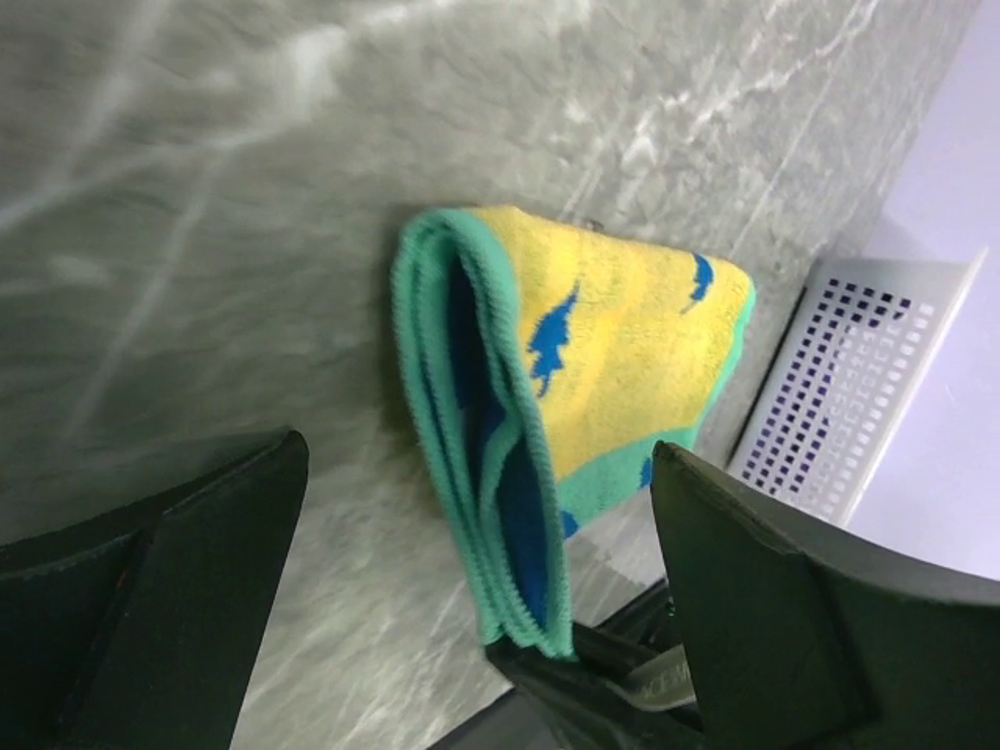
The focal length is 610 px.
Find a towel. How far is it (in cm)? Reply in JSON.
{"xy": [564, 347], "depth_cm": 19.8}
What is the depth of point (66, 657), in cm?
7.0
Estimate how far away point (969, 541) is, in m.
0.640
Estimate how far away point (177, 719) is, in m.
0.094
